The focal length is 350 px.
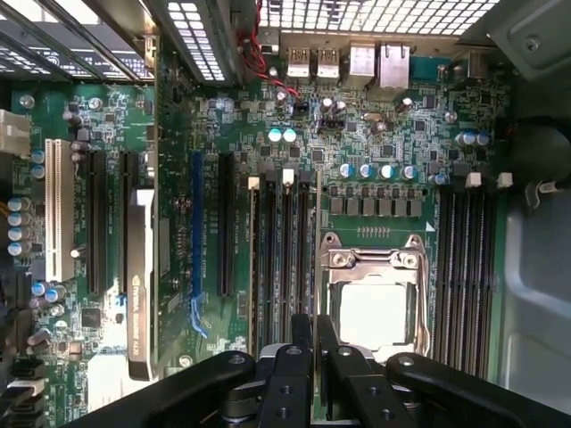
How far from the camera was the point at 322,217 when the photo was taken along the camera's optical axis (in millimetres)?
228

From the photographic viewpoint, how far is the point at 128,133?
222 mm

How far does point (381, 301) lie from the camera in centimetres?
22.6

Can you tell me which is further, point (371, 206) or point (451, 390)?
point (371, 206)

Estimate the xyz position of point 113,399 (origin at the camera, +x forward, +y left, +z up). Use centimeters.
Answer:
(21.9, 10.8, -11.4)

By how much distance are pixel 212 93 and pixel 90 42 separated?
75mm

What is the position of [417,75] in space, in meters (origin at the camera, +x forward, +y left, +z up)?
(0.220, -0.084, 0.090)

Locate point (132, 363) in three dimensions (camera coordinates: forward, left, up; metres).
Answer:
(0.159, 0.069, -0.066)

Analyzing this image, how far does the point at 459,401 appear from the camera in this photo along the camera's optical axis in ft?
0.280

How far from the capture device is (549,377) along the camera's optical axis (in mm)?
198

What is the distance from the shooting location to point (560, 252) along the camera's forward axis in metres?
0.195

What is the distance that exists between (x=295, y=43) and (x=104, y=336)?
0.218 meters

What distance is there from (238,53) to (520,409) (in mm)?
192

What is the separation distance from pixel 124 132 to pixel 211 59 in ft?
0.271

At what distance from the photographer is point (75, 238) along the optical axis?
0.222 m

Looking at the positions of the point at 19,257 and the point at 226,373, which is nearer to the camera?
the point at 226,373

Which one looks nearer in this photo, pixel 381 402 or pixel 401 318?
pixel 381 402

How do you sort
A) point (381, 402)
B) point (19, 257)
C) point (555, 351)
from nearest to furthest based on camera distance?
point (381, 402)
point (555, 351)
point (19, 257)

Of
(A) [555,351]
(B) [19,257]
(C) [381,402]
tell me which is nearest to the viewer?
(C) [381,402]

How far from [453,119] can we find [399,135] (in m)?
0.037

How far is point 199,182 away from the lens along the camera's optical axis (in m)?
0.224

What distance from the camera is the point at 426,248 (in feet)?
0.763

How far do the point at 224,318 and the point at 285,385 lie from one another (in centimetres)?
15.1
